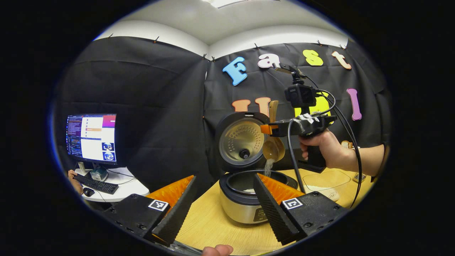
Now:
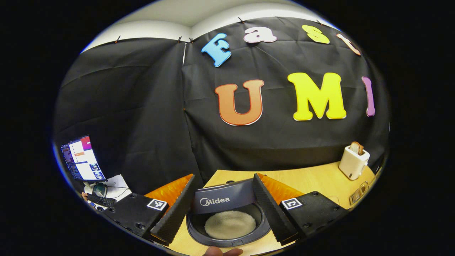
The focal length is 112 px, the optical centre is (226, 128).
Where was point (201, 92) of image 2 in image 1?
[220, 104]
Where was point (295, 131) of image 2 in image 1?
[294, 136]
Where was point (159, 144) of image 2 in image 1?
[176, 142]
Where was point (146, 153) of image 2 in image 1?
[162, 149]
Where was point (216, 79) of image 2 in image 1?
[233, 95]
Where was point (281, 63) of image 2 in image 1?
[284, 84]
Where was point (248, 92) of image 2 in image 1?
[258, 107]
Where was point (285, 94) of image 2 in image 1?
[286, 108]
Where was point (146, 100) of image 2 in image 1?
[173, 102]
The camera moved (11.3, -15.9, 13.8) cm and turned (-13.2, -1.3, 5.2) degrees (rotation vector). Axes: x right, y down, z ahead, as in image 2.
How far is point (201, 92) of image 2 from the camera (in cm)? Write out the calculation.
Match in image 1: (220, 104)
Lens distortion: too large to triangulate
Depth by eye ≈ 76.5 cm
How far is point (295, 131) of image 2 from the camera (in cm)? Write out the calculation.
Match in image 1: (294, 136)
Lens distortion: too large to triangulate
Depth by eye ≈ 53.6 cm
